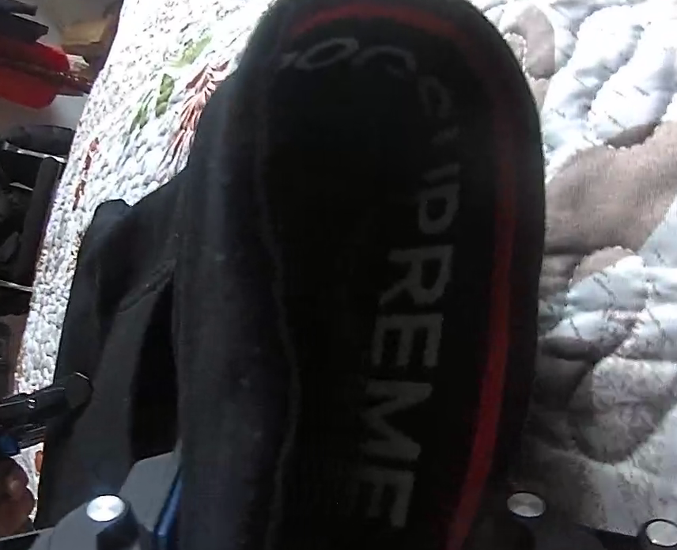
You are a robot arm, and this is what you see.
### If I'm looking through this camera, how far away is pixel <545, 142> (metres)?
0.107

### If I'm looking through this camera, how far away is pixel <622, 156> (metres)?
0.090

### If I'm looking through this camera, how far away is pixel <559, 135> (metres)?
0.104

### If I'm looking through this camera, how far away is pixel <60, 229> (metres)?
0.600

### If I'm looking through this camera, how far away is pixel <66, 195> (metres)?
0.624

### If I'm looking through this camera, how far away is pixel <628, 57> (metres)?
0.092

